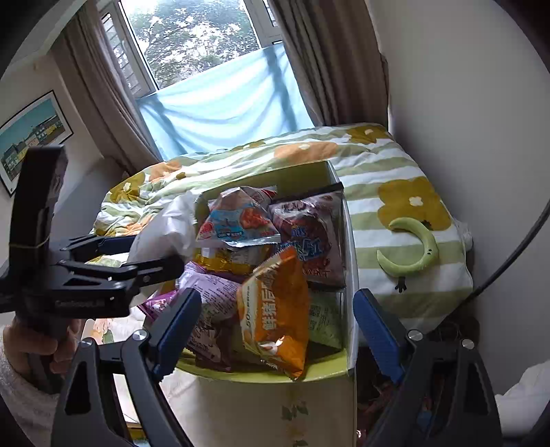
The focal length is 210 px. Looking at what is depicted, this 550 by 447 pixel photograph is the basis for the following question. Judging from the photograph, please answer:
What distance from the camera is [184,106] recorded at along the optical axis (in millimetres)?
1303

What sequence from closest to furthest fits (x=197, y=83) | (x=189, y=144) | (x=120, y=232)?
(x=120, y=232)
(x=197, y=83)
(x=189, y=144)

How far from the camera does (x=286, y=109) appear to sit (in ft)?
4.41

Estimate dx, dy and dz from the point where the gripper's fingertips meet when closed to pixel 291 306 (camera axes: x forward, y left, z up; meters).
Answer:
(0.048, -0.012, -0.027)

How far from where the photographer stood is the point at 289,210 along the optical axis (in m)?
0.26

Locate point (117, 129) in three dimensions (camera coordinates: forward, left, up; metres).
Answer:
(1.149, 1.243, 0.812)

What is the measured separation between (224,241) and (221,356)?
13.9cm

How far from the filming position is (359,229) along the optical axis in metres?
0.61

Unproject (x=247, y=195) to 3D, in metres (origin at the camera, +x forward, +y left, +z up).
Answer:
(0.283, 0.039, 0.052)

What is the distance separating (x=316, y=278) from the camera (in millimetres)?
226

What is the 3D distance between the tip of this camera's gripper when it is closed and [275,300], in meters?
0.05

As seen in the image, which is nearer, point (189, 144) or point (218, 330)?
point (218, 330)

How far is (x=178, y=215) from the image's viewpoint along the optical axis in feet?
0.49

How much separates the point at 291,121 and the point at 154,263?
5.065 ft

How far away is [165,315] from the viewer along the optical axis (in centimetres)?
9.2

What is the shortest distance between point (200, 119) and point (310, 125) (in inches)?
33.28

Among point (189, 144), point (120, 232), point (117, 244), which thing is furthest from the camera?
point (189, 144)

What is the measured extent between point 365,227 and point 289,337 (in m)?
0.53

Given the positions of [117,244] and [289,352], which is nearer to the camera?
[289,352]

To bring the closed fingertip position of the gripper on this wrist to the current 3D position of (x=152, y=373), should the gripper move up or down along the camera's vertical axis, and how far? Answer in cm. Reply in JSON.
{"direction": "down", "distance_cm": 1.9}

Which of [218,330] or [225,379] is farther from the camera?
[218,330]

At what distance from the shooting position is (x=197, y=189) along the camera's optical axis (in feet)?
3.36

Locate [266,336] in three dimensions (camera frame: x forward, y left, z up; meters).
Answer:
(0.160, 0.008, -0.084)

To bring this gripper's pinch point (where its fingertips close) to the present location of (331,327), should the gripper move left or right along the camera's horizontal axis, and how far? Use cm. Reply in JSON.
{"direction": "right", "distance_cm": 6.4}

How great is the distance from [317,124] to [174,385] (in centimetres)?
151.5

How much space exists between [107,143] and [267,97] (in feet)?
4.53

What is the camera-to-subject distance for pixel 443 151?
61.7 centimetres
